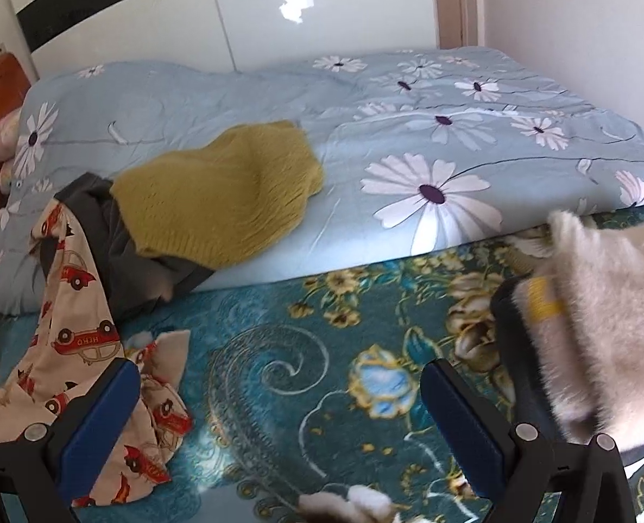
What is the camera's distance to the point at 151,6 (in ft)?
3.32

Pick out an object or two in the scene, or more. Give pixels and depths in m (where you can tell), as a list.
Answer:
- quilt (453, 164): 0.488 m
- knitted sweater (219, 202): 0.429 m
- teal sheet (291, 370): 0.349 m
- cream car-print cotton garment (75, 341)
- cloth (127, 256): 0.382 m

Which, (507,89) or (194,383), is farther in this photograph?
(507,89)

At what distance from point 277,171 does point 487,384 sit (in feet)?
1.26

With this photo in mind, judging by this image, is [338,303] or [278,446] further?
[338,303]

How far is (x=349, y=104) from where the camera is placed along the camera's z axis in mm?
745

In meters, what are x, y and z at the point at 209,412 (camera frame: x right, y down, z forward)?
(-0.117, 0.163, 0.319)

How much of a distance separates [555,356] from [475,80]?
89.2 cm

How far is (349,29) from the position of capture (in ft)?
4.01

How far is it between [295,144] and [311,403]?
1.292 feet

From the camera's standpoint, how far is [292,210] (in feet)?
1.40

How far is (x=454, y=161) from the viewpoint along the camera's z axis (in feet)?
1.62

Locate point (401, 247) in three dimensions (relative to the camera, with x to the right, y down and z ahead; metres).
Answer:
(0.103, -0.017, 0.427)

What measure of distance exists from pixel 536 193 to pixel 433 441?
0.38 meters

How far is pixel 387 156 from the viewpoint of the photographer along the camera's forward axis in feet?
1.73

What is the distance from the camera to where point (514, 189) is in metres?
0.43

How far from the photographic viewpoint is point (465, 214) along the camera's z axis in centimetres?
42.1

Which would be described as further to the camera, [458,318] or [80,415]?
[458,318]
